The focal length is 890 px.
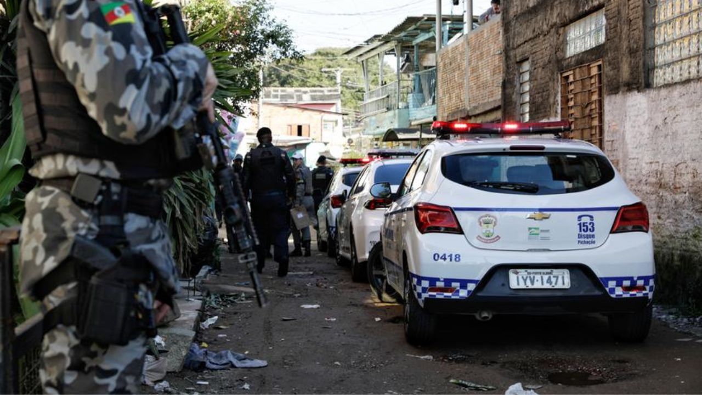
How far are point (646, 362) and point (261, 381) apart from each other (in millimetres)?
2744

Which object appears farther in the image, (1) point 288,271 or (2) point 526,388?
(1) point 288,271

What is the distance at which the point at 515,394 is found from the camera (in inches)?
215

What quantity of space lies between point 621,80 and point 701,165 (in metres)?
2.48

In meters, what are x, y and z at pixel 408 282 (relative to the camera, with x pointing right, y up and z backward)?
(0.45, -0.66, -7.01)

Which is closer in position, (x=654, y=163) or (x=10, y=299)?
(x=10, y=299)

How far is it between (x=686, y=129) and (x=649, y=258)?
11.0 ft

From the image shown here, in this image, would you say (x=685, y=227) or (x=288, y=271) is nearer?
(x=685, y=227)

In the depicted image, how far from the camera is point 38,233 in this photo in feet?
8.21

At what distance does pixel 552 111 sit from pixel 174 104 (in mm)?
12696

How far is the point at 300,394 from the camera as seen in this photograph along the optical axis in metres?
5.60

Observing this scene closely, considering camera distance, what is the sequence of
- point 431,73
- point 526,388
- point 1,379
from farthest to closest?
point 431,73
point 526,388
point 1,379

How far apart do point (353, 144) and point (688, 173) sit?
195 ft

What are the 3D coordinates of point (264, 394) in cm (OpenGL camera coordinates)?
(-54, -123, -559)

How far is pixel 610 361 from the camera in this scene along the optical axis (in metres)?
6.46

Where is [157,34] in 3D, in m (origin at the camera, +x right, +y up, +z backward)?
(-0.58, 0.49, -2.69)

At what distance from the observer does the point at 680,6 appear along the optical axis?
9844mm

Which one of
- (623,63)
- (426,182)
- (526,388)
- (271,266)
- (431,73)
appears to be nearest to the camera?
(526,388)

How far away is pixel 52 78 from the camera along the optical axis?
250cm

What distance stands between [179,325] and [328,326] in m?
1.78

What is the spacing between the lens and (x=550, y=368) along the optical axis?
6242 mm

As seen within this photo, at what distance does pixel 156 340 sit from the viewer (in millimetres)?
6000

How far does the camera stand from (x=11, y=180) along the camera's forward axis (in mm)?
4871
